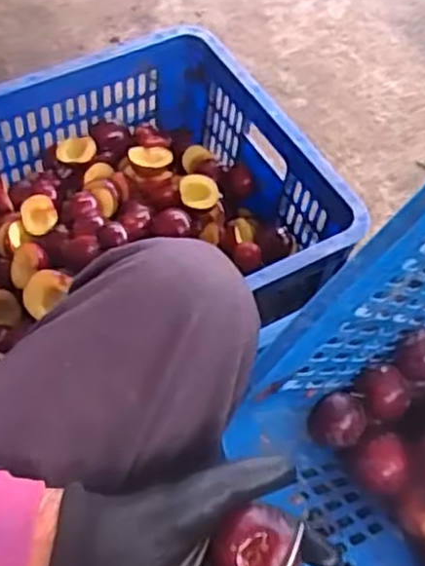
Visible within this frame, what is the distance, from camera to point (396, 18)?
141.7 cm

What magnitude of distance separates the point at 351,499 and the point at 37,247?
422 mm

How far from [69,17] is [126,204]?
0.69m

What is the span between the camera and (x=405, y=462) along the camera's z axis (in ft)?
2.05

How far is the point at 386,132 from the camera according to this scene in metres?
1.25

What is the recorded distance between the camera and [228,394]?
47.2 cm

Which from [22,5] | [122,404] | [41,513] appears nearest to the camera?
[41,513]

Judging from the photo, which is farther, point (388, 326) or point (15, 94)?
point (15, 94)

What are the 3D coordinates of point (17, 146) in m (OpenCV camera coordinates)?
(-0.241, -0.167, 0.862)

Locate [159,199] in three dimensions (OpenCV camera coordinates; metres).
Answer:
(-0.064, -0.100, 0.847)

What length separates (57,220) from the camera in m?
0.82

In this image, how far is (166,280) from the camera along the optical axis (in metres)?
0.44

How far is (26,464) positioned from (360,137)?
3.140 feet

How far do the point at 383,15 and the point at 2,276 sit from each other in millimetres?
983

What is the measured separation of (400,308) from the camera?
598 millimetres

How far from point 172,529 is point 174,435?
0.07 metres

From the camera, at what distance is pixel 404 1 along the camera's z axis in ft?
4.75

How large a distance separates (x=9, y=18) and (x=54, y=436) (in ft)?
3.62

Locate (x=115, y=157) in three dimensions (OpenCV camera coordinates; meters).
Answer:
(-0.122, -0.157, 0.884)

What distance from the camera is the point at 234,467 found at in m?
0.42

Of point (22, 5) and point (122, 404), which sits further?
point (22, 5)

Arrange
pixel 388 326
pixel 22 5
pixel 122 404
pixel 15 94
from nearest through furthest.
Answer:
pixel 122 404 → pixel 388 326 → pixel 15 94 → pixel 22 5
